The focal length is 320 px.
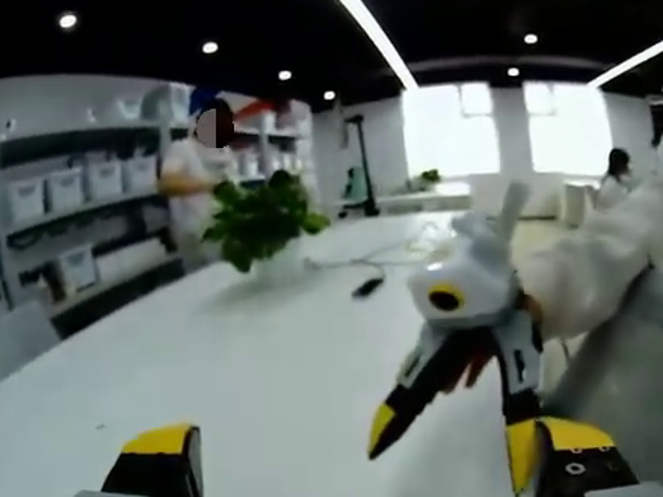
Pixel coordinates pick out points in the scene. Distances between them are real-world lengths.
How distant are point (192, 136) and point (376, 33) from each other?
92.07 inches

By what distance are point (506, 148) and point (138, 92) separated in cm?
508.3

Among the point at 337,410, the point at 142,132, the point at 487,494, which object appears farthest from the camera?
the point at 142,132

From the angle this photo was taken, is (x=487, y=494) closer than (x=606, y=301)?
Yes

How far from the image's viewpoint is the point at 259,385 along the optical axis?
0.432 metres

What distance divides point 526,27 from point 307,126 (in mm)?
3464

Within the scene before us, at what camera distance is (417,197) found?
11.264 ft

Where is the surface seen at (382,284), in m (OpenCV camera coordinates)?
(0.125, 0.088, 0.773)

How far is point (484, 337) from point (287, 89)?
5198 millimetres

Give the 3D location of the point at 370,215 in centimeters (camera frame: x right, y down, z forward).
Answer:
(27.7, -23.8, 227.3)

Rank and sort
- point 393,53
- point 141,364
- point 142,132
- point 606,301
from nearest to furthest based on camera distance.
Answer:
point 606,301 → point 141,364 → point 142,132 → point 393,53

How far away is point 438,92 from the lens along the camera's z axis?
15.424ft

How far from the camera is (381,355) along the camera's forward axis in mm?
463

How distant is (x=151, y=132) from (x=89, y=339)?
209.7cm

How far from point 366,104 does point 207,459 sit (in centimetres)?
567.6

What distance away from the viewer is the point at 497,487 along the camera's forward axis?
19.6cm

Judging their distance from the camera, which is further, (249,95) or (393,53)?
(249,95)

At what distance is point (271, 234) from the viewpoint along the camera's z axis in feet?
2.724

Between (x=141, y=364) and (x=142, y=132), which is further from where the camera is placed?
(x=142, y=132)

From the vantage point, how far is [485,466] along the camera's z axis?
22.5 cm

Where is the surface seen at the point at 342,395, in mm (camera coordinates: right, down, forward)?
(11, 189, 386)

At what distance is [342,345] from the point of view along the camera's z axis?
52.1 centimetres

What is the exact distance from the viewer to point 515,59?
11.258ft
